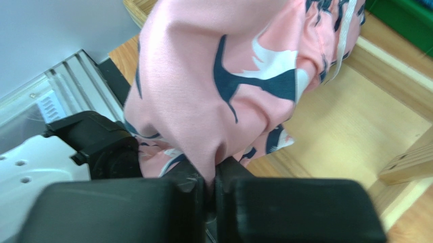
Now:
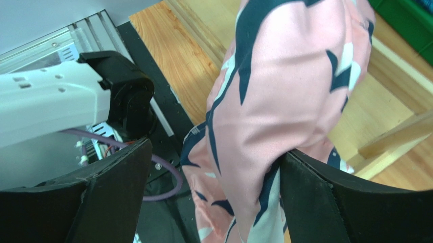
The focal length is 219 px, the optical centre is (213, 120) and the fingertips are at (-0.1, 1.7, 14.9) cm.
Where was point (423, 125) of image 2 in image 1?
out of view
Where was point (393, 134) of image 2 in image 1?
[419, 165]
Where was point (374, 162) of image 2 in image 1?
[400, 194]
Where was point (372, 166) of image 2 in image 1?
[400, 201]
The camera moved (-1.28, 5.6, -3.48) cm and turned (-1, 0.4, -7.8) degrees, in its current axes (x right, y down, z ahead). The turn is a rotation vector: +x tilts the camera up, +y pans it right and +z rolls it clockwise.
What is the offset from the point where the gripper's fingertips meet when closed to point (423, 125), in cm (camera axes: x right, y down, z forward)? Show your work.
Same point in image 1: out of view, so can't triangulate
Estimated depth ≈ 23.0 cm
Right of the camera ≈ 22.3 cm
Down from the camera ≈ 0.5 cm
From the fingertips = (right, down, depth) − fingertips = (22.3, 0.5, 23.0) − (-0.1, 1.7, 14.9) = (22.4, -1.2, 8.1) cm
Between the fingers? no
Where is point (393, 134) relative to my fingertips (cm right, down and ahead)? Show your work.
Same point in image 1: (419, 165)
Lens distortion: small
With the camera's turn undone = (419, 165) rotated by (1, -0.4, 7.8) degrees = (408, 188)
Shift in y = 188 − 134 = 54 px
Pixels from centre = 188 − 120 = 68 px
Depth = (focal length × move down − pixels from centre × move ahead) / shift = (219 × 5.6 − 68 × (-3.48)) / 54 = (1226.4 − (-236.64)) / 54 = 1463.04 / 54 = 27.1 cm
Right of the camera ≈ 22.6 cm
Down from the camera ≈ 1.7 cm
From the fingertips = (right, down, depth) − fingertips = (22.6, 1.7, 27.1) − (-0.1, 1.7, 14.9) = (22.7, 0.0, 12.2) cm
Between the fingers? no
